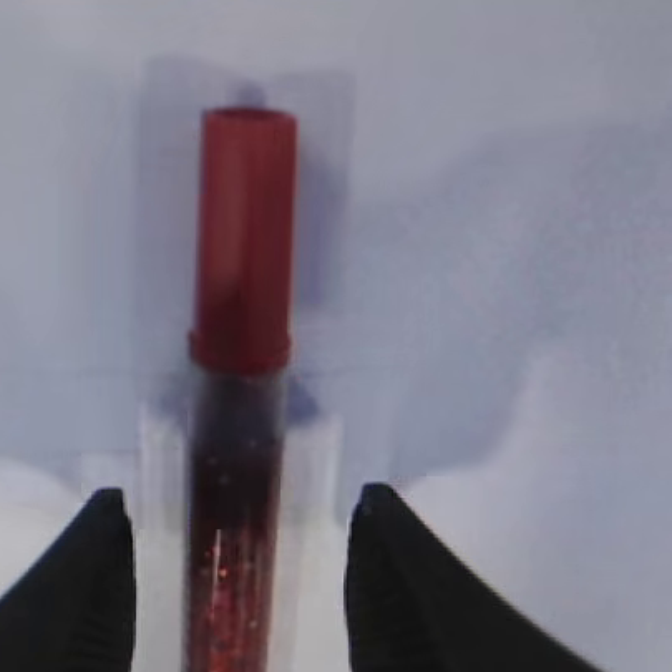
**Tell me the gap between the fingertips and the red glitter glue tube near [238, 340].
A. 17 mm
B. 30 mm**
B

